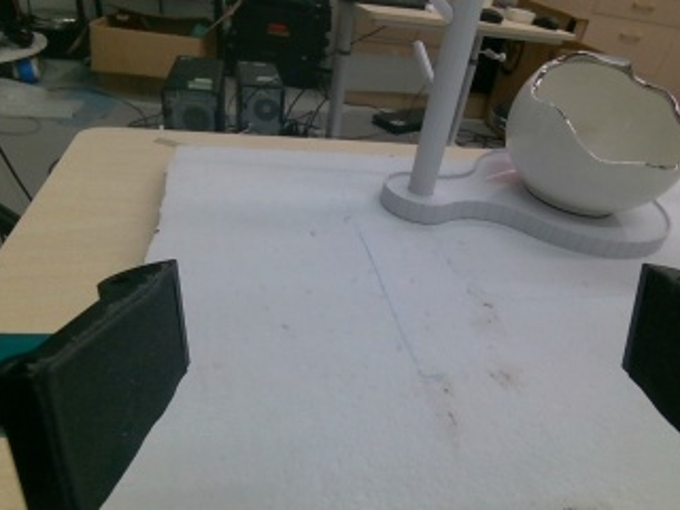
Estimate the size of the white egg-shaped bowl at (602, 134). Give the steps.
Real span ≈ 12.7 cm
Edges: (522, 87), (665, 189)
Span in pixels = √((665 − 522)² + (189 − 87)²) = 176 px
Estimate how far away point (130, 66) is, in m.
2.135
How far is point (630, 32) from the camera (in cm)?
261.3
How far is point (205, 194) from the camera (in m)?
0.331
